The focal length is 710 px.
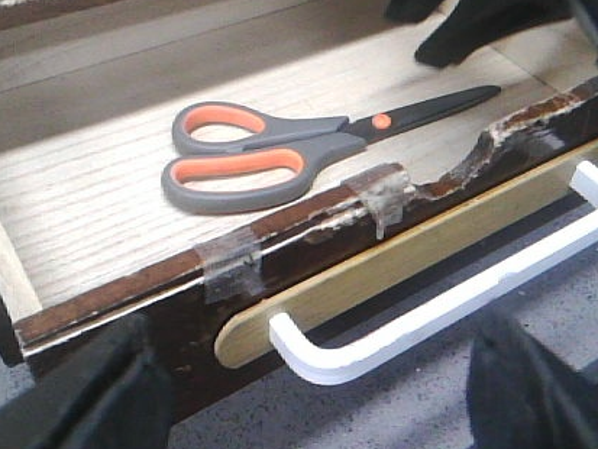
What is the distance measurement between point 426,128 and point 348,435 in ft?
0.552

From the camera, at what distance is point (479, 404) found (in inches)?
4.38

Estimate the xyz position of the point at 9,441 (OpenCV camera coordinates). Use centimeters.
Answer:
(-3.1, 2.3, 7.8)

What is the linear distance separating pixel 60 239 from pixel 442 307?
174mm

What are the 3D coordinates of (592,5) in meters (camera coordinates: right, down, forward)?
(0.114, -0.085, 0.272)

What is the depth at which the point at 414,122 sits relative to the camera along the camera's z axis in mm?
372

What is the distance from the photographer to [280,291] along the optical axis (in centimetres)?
24.6

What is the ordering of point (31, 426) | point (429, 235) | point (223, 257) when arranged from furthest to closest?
point (429, 235) → point (223, 257) → point (31, 426)

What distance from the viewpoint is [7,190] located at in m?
0.344

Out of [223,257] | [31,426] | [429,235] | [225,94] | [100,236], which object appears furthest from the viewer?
[225,94]

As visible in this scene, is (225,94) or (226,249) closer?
(226,249)

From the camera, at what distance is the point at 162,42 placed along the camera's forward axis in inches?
16.71

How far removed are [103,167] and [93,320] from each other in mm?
164

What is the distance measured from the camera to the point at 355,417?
386mm

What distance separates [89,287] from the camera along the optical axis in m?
0.304

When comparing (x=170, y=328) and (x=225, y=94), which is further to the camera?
(x=225, y=94)

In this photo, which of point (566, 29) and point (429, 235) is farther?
point (566, 29)

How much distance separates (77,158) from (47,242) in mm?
56

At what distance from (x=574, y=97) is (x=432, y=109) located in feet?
0.348

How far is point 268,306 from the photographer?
243mm

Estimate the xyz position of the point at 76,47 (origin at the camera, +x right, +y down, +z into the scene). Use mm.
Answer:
(-124, -99, 399)

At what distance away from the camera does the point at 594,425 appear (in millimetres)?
80
